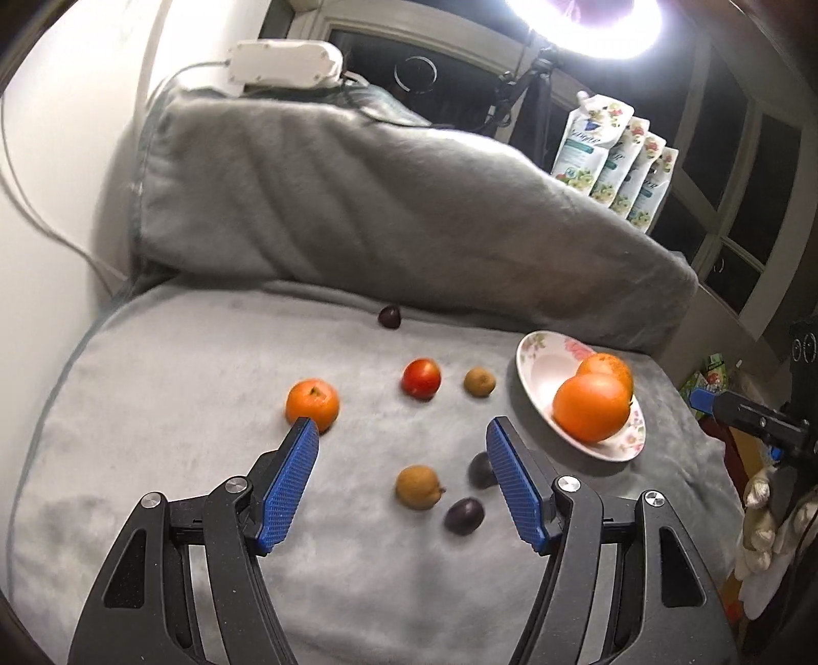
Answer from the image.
How wide does the hand have to open to take the red tomato at column 422, row 375? Tell me briefly. Around 3.1 centimetres, I'd say.
The white floral plate or the red tomato at column 422, row 375: which one is farther away from the camera? Tell me briefly. Farther: the white floral plate
What's the distance from my viewpoint to the brown round fruit at column 418, row 490? Answer in a sentence. That's 17.6 centimetres.
